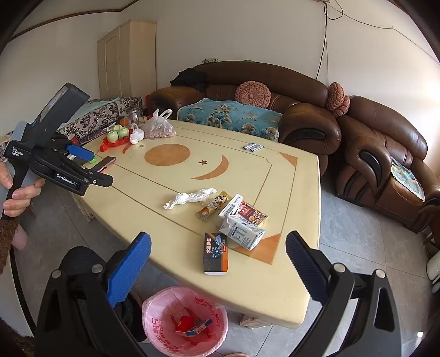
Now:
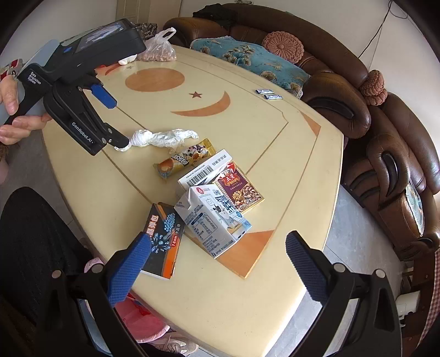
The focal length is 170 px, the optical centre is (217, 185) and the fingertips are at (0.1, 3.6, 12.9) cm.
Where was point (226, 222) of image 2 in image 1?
[250, 228]
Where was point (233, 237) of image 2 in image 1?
[256, 233]
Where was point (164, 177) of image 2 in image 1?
[205, 218]
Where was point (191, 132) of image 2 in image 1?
[212, 189]
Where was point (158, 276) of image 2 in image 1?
[219, 273]
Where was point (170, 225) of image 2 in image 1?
[219, 241]
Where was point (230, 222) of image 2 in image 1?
[252, 228]
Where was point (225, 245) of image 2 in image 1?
[254, 239]
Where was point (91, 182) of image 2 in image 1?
[153, 231]
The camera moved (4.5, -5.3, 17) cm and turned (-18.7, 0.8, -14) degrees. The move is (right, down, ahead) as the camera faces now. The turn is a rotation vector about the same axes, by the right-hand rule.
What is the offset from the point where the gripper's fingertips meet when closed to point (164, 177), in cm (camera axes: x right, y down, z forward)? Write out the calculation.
Same point in image 1: (205, 218)
Lens distortion: small
With the camera's turn undone = (205, 218) rotated by (18.7, -0.8, 14) degrees = (202, 158)
Disparity in x = 202 - 164 = 38 px
Pixels from centre = 202 - 217 = -15 px
Depth = (focal length * move right - pixels from centre * move ahead) / disparity = (170 * 4.5 - (-15) * 17) / 38 = (765 - (-255)) / 38 = 1020 / 38 = 26.8 cm
Right of the camera: about -8.7 cm
Down from the camera: about -1.3 cm
Offset = (right, down, depth) - fingertips = (-8.7, -1.3, 26.8) - (0.1, 3.6, 12.9) = (-8.8, -4.9, 13.9) cm
Would closing now pinch that exact spot? no
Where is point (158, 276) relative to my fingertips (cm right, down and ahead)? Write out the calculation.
Same point in image 1: (219, 273)
Lens distortion: noticeable, but triangulation still works here
With the camera's turn undone = (219, 273) rotated by (18.7, -0.8, 14) degrees = (204, 209)
Disparity in y = 209 - 276 = -67 px
Pixels from centre = 209 - 185 = 24 px
Depth = (focal length * move down - pixels from centre * move ahead) / disparity = (170 * (-5.3) - 24 * 17) / (-67) = (-901 - 408) / (-67) = -1309 / (-67) = 19.5 cm
Right of the camera: about -8.0 cm
Down from the camera: about 12.4 cm
Offset = (right, down, depth) - fingertips = (-8.0, 12.4, 19.5) - (0.1, 3.6, 12.9) = (-8.1, 8.8, 6.6) cm
Would closing now pinch that exact spot? no
